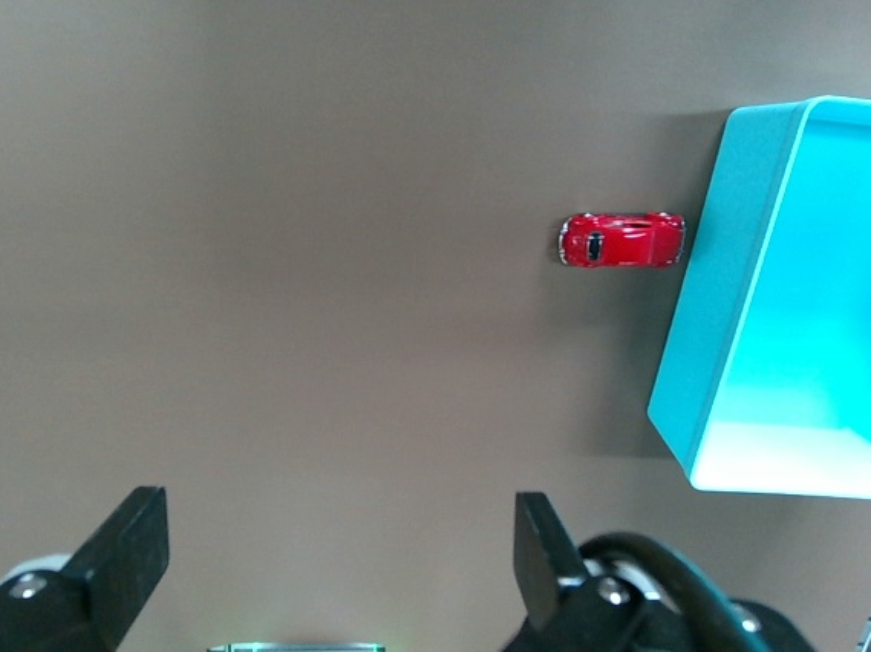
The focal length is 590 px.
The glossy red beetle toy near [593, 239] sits 0.404 meters from the gripper's fingertips.
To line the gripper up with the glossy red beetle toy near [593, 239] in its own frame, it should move 0.192 meters to the right and 0.060 meters up.
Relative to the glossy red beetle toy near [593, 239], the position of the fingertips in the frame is lower.
